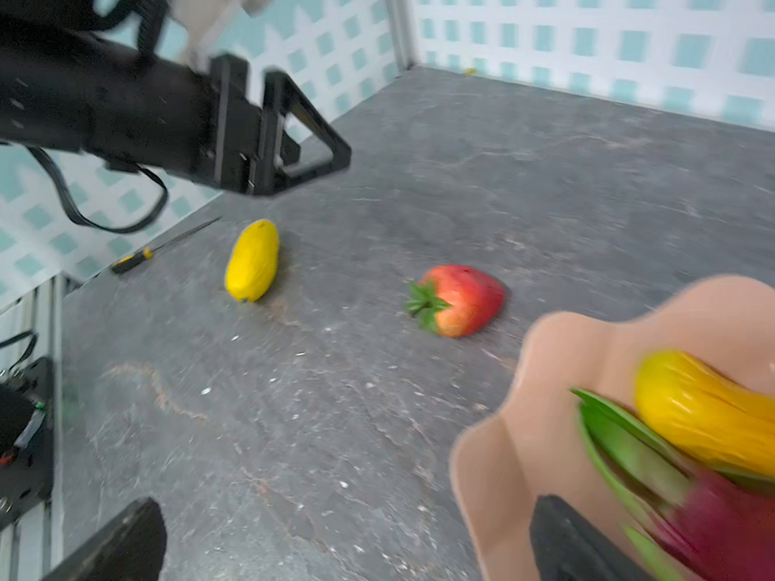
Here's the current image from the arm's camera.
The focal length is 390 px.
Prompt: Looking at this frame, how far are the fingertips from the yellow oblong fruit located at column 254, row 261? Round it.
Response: Approximately 35 centimeters.

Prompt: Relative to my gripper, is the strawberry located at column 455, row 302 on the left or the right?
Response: I'd say right.

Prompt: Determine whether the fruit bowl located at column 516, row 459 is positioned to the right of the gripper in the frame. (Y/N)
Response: Y

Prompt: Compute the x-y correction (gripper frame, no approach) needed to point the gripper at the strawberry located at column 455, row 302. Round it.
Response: To center the strawberry located at column 455, row 302 on the tool axis, the gripper moves 9 centimeters to the right and 5 centimeters down.

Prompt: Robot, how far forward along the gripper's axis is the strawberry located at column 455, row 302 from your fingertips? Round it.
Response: 21 centimeters along the approach axis.

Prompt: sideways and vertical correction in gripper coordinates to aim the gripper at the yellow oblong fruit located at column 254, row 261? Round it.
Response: It's 10 centimeters to the left and 6 centimeters down.

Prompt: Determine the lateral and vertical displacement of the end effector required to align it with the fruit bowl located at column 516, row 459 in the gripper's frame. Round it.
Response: The in-plane displacement from the gripper axis to the fruit bowl located at column 516, row 459 amounts to 10 centimeters to the right and 9 centimeters down.

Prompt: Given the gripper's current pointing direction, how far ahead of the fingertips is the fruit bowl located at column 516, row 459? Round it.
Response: Estimated 10 centimeters.

